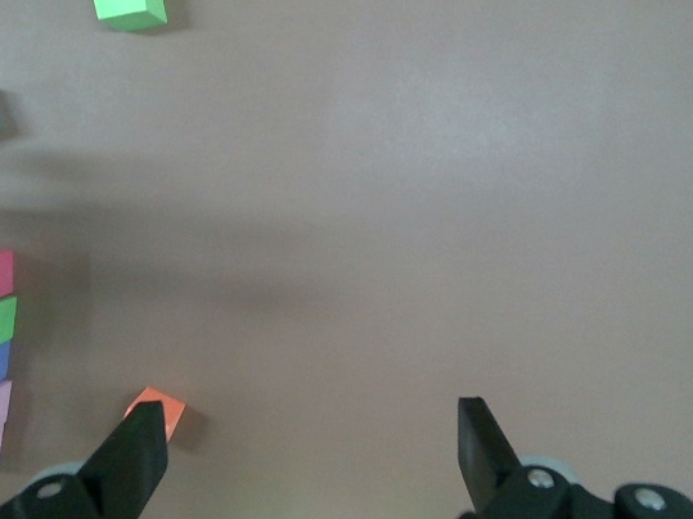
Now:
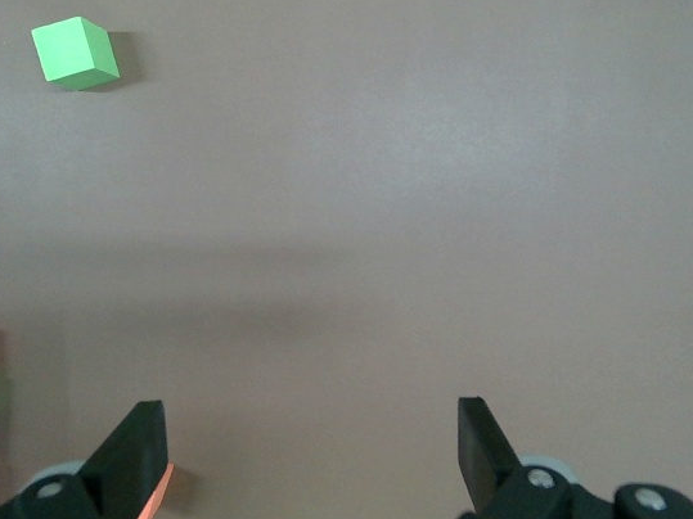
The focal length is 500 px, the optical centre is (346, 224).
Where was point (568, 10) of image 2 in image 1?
[616, 1]
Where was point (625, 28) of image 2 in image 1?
[669, 24]
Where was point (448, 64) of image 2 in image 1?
[491, 43]
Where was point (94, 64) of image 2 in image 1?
[146, 7]
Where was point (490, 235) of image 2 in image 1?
[513, 214]
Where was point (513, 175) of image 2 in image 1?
[542, 158]
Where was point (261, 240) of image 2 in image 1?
[291, 197]
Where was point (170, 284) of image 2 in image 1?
[198, 231]
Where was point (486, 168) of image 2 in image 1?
[517, 149]
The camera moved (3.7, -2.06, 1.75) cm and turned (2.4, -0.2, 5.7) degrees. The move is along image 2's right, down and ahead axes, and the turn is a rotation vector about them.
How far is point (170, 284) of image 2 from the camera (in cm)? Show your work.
In image 1: (198, 231)
Lens distortion: small
With the camera's turn undone = (198, 231) rotated by (-2.4, 0.2, -5.7) degrees = (202, 267)
Parallax in x = 202 - 170 = 32 px
Pixels from centre = 202 - 346 = -144 px
Depth = (focal length * move right - pixels from centre * move ahead) / parallax = (500 * 3.7 - (-144) * 1.75) / 32 = (1850 - (-252)) / 32 = 2102 / 32 = 65.7 cm
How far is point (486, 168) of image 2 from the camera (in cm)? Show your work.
In image 1: (517, 149)
Lens distortion: small
With the camera's turn undone = (517, 149) rotated by (-2.4, 0.2, -5.7) degrees = (511, 154)
Parallax in x = 511 - 486 = 25 px
Pixels from centre = 511 - 346 = 165 px
Depth = (focal length * move right - pixels from centre * move ahead) / parallax = (500 * 3.7 - 165 * 1.75) / 25 = (1850 - 288.75) / 25 = 1561.25 / 25 = 62.5 cm
